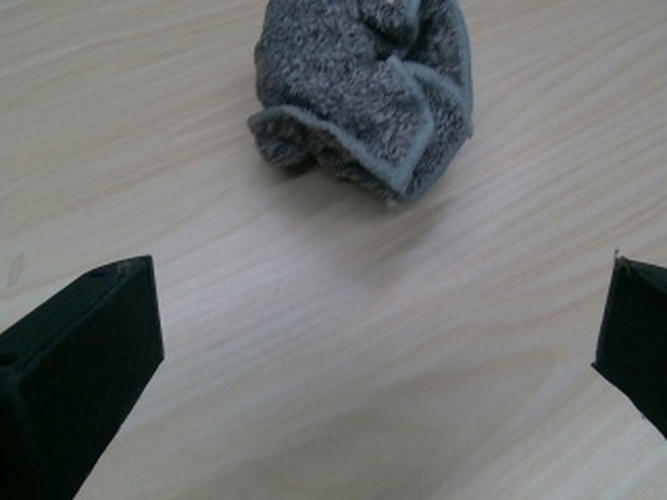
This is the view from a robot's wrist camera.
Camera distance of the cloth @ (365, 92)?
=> around 17.2 cm
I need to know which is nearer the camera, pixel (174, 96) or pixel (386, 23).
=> pixel (386, 23)
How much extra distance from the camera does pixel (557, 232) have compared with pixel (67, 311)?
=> around 13.6 cm
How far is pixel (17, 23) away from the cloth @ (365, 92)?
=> around 25.9 cm
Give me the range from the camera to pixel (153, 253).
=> around 20.8 cm
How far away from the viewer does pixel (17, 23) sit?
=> around 28.9 cm
